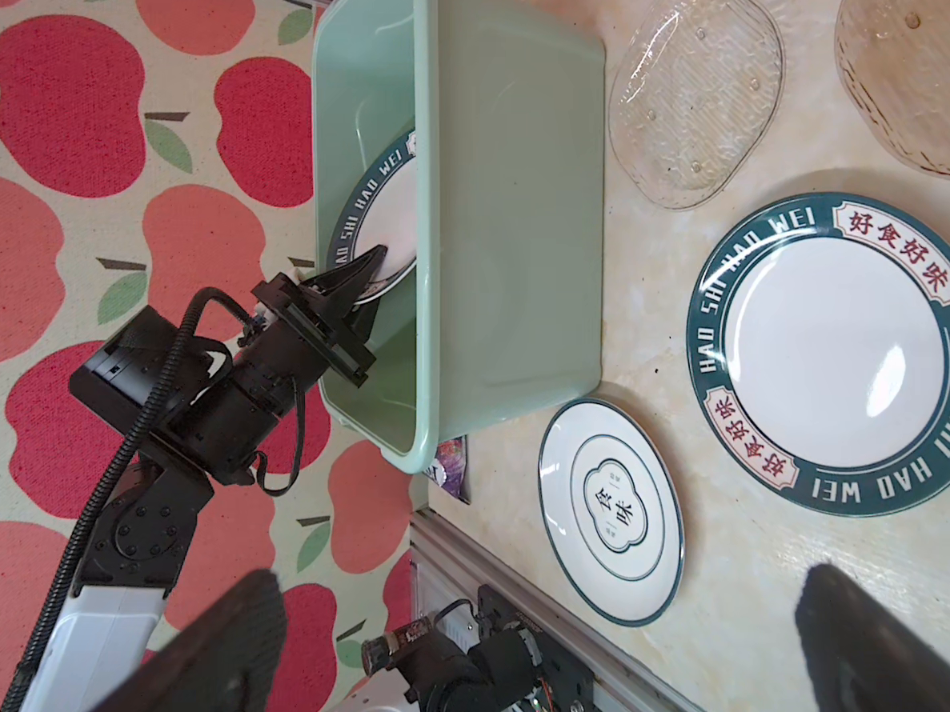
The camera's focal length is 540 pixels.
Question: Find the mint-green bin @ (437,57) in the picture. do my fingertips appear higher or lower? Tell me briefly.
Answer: The fingertips are lower in the picture.

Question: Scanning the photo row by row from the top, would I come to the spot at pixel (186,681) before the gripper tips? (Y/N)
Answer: N.

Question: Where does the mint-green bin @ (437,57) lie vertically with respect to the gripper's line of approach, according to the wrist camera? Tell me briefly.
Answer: 5.7 centimetres up in the tool frame.

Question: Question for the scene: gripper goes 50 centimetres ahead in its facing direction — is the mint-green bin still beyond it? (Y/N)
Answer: N.

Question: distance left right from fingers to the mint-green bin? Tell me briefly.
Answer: It's 6.3 centimetres to the left.

